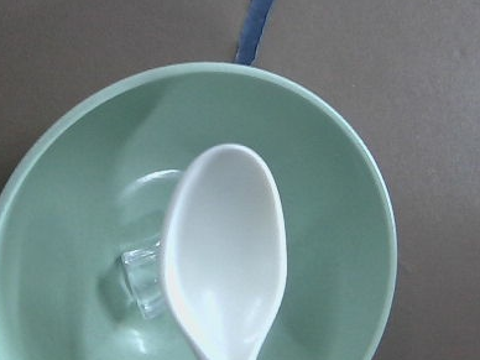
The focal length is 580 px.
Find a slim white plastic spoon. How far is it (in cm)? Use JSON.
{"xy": [224, 235], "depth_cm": 15.7}
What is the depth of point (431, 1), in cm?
25.1
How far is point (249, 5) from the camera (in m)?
0.23
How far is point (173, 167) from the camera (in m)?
0.21
